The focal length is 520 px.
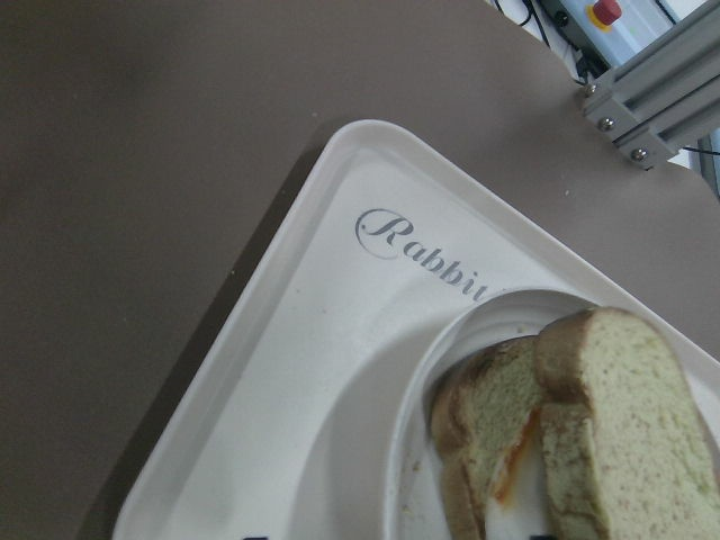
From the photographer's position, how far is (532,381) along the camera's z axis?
20.8 cm

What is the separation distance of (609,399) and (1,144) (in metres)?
0.269

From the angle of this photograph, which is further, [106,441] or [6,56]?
[6,56]

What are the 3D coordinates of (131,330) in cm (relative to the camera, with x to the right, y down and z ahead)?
(-9.8, 2.4, 22.3)

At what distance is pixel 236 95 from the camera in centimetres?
28.6

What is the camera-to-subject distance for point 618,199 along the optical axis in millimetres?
425

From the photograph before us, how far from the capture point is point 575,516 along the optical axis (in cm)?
18.3

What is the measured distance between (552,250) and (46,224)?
289 millimetres

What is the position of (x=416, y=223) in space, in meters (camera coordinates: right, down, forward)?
(0.033, -0.029, 0.304)

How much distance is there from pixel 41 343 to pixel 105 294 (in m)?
0.031

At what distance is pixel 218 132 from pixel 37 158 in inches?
3.33

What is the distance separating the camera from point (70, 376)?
0.681ft

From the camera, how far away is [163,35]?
277 mm

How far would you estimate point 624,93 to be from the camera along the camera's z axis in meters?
0.407

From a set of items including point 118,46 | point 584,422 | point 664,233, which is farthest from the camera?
point 664,233

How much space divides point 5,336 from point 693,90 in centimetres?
44.4

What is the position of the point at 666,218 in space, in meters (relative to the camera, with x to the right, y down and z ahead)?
(0.264, -0.047, 0.451)

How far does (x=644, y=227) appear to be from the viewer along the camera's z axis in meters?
0.432

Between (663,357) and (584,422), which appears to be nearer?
(584,422)

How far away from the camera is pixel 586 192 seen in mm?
408

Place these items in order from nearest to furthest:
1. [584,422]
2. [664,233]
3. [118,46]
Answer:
[584,422], [118,46], [664,233]

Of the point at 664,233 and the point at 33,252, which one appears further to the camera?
the point at 664,233

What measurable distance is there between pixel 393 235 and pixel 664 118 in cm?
25.8
